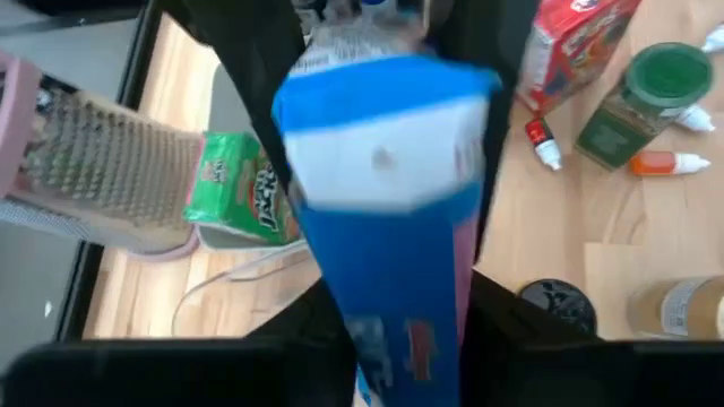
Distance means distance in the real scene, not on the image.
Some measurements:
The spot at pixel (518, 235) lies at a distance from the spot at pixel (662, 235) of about 110 mm.
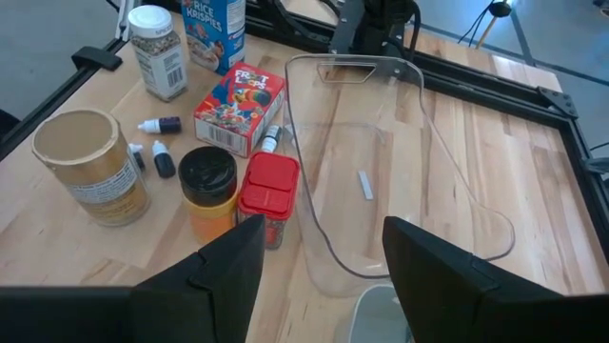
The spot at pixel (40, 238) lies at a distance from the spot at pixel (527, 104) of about 706 mm.
